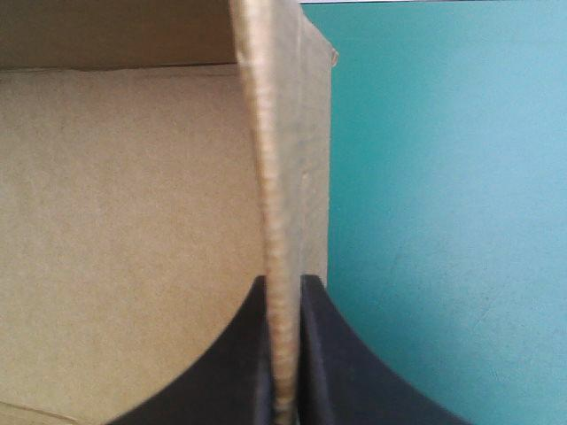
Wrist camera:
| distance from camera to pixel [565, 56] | 40.5 cm |
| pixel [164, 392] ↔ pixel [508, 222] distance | 37.5 cm |
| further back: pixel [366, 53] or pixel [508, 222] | Pixel [366, 53] |
